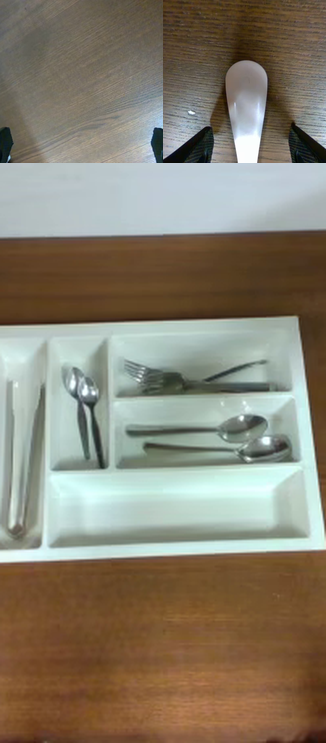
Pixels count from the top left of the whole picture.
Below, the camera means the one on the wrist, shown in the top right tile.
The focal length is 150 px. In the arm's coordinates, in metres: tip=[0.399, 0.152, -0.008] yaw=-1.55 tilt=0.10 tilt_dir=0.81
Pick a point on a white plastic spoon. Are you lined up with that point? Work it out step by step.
White plastic spoon: at (246, 104)
Where the gripper would land: (250, 133)
Error right in the image ≈ -0.001 m
Error up in the image ≈ 0.026 m
Image right, in the arm's axes = (cos(yaw), sin(yaw)) = (cos(-1.55), sin(-1.55)) = (0.021, -1.000)
Image up, in the arm's axes = (-sin(yaw), cos(yaw)) = (1.000, 0.021)
Move = error right · image right + error up · image up = -0.001 · (0.021, -1.000) + 0.026 · (1.000, 0.021) = (0.026, 0.002) m
Goal = tip + move = (0.399, 0.152) + (0.026, 0.002) = (0.425, 0.154) m
Length of the move = √(0.026² + 0.002²) = 0.026 m
Lined up (within 0.02 m)? 0.026 ≥ 0.02, so no
